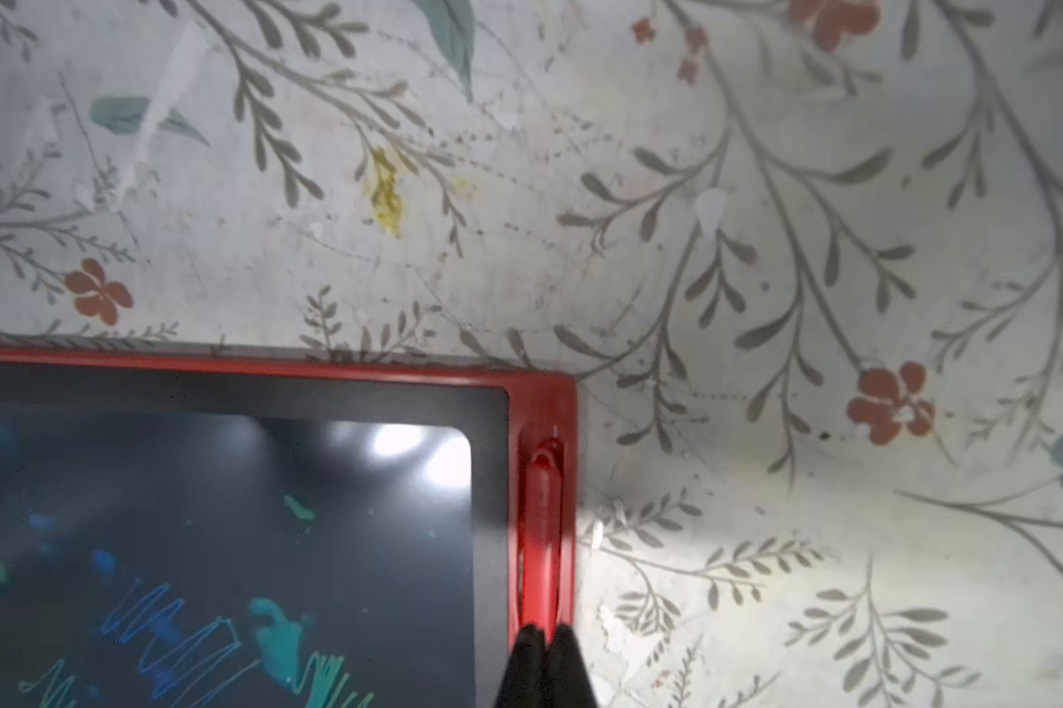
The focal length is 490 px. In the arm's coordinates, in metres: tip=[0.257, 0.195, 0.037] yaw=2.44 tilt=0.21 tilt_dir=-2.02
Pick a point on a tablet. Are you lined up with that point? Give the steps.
Tablet: at (219, 572)
Going straight down, the gripper lands at: (560, 575)
Gap right in the image ≈ -0.088 m
Gap up in the image ≈ -0.005 m
Image right, in the arm's axes = (cos(yaw), sin(yaw)) = (cos(2.44), sin(2.44)) = (-0.764, 0.645)
Image up, in the arm's axes = (-sin(yaw), cos(yaw)) = (-0.645, -0.764)
Move = gap right × image right + gap up × image up = -0.088 × (-0.764, 0.645) + (-0.005) × (-0.645, -0.764) = (0.070, -0.053) m
New position = tip + move = (0.257, 0.195) + (0.070, -0.053) = (0.327, 0.142) m
Length of the move = √(0.070² + (-0.053)²) = 0.088 m
Lined up (within 0.02 m)? 0.088 ≥ 0.02, so no
